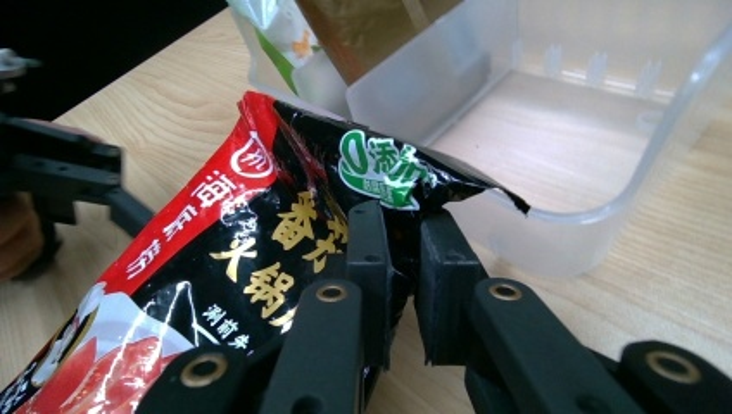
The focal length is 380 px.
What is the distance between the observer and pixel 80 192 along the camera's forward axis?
200mm

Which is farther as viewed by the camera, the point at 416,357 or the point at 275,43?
the point at 275,43

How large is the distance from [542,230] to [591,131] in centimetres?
10.2

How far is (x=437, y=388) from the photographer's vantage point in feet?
0.455

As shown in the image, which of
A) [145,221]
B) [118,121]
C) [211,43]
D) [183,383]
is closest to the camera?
[183,383]

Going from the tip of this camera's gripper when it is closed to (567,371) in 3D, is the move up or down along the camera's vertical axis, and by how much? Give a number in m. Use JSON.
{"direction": "down", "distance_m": 0.016}

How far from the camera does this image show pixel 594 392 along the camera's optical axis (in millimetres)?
48

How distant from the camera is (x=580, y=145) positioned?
0.190 m

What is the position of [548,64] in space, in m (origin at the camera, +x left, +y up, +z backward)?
(-0.112, 0.087, -0.229)

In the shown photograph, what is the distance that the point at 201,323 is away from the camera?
13.2 centimetres

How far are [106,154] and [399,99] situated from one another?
6.77 inches

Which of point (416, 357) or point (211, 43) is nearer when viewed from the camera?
point (416, 357)

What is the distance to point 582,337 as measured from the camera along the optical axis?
13.4 cm

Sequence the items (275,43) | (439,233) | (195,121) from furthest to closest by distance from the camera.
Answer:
(195,121), (275,43), (439,233)

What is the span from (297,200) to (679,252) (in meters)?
0.152

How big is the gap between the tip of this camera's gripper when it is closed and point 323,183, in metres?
0.037

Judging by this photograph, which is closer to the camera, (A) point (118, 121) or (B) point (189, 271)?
(B) point (189, 271)

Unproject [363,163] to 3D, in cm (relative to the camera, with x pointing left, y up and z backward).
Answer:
(0.1, 1.3, -11.4)

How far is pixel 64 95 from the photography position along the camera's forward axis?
2.763 ft

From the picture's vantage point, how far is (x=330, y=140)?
124mm

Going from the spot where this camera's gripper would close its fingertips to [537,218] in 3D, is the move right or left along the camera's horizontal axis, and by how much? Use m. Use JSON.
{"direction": "right", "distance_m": 0.047}

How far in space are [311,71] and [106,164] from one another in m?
0.132

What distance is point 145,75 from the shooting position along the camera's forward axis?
0.454 metres

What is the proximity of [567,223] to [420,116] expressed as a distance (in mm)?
109

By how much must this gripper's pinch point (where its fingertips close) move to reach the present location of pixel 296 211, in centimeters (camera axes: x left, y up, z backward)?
(3.8, 0.5, -4.8)

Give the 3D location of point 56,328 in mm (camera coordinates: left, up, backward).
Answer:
(183, -72, -220)

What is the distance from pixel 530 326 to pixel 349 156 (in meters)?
0.074
